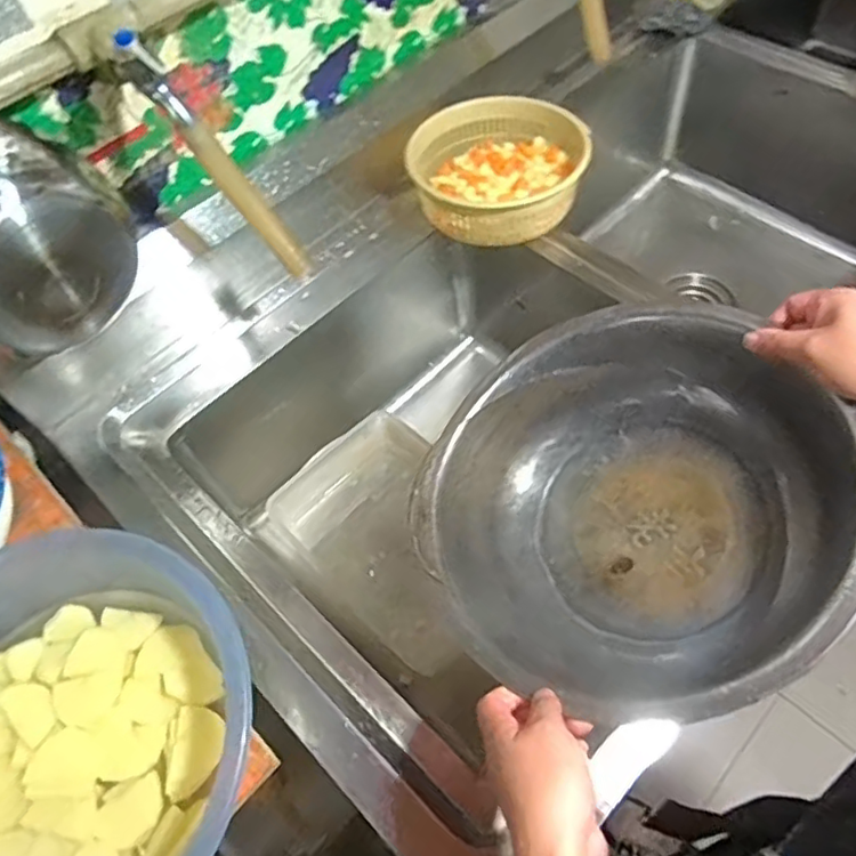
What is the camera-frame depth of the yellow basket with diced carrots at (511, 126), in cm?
79.0
